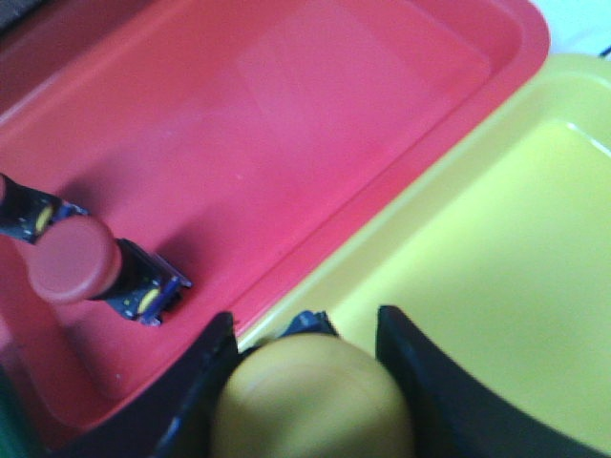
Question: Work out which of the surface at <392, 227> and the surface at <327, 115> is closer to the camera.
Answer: the surface at <392, 227>

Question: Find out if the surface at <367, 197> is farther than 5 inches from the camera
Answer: yes

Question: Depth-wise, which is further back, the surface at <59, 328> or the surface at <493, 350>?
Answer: the surface at <59, 328>

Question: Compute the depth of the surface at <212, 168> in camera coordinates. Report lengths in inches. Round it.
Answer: around 11 inches

